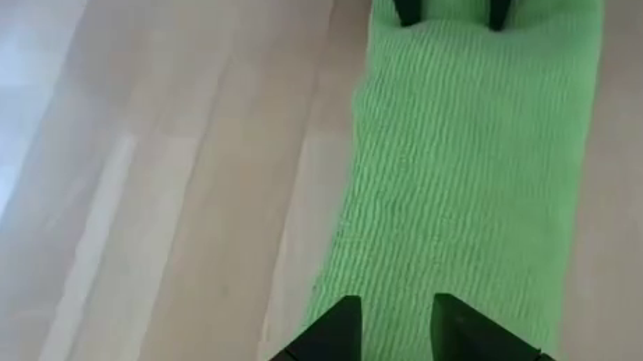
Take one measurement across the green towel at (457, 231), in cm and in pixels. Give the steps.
Real size ≈ 7.3 cm
Opposite edges: (342, 215), (568, 248)
Size in the image = √((568 - 342)² + (248 - 215)²) = 228 px
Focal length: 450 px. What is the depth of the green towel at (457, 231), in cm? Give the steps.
Depth = focal length × real size / size in the image = 450 × 7.3 / 228 = 14.4 cm
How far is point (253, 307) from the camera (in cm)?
16.4
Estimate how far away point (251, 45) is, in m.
0.199
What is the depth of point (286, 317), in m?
0.160
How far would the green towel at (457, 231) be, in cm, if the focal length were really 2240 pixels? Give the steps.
Depth = focal length × real size / size in the image = 2240 × 7.3 / 228 = 71.7 cm
